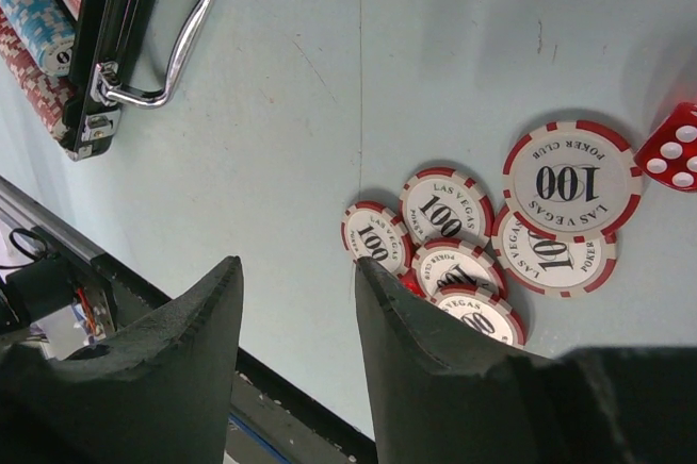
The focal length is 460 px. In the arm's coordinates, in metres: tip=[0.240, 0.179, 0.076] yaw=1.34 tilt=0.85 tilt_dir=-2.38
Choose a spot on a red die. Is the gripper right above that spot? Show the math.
Red die: at (691, 145)
Going straight down, the gripper lands at: (407, 199)
Error right in the picture ≈ 0.084 m
Error up in the picture ≈ 0.046 m
Picture right, in the arm's axes = (cos(yaw), sin(yaw)) = (cos(1.34), sin(1.34)) = (0.229, 0.973)
Picture up, in the arm's axes = (-sin(yaw), cos(yaw)) = (-0.973, 0.229)
Move = error right * picture right + error up * picture up = 0.084 * (0.229, 0.973) + 0.046 * (-0.973, 0.229) = (-0.026, 0.092) m
Target = tip + move = (0.240, 0.179) + (-0.026, 0.092) = (0.214, 0.271) m
Distance to move = sqrt((-0.026)^2 + 0.092^2) = 0.096 m
Lined up (within 0.02 m)? 0.096 >= 0.02, so no
